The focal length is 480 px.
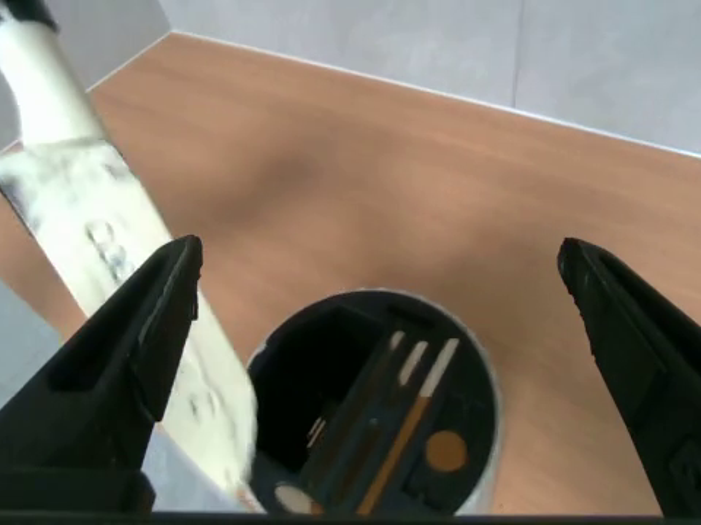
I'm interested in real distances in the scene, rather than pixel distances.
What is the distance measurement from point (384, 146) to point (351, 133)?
2.74 inches

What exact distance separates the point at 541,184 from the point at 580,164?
0.06 metres

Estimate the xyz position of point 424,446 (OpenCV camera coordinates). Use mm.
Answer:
(39, 98, 252)

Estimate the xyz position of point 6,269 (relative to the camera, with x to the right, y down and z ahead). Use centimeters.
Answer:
(-53.4, 1.0, 73.2)

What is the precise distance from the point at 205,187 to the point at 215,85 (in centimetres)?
30.5

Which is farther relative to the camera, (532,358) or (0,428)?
(532,358)

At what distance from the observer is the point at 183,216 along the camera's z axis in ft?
2.38

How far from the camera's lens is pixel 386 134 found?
0.76m

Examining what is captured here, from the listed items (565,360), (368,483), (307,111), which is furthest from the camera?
(307,111)

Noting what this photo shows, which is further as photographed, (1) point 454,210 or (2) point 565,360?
(1) point 454,210

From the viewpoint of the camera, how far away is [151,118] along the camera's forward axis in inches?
36.95

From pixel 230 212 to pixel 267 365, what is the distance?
457 millimetres

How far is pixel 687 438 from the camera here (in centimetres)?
8.1

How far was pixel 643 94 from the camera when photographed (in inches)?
21.56

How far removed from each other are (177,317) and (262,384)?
0.19 m

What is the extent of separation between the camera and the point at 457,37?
64.3cm

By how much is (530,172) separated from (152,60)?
2.809ft

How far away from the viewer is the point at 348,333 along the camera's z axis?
0.30 metres

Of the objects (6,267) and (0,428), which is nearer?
(0,428)

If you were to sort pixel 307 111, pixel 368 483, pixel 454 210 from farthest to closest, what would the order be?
pixel 307 111 → pixel 454 210 → pixel 368 483

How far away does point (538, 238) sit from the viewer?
1.883 ft

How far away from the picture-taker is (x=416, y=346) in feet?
0.94

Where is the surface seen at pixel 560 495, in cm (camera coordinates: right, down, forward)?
(17.7, 19.7, 40.1)
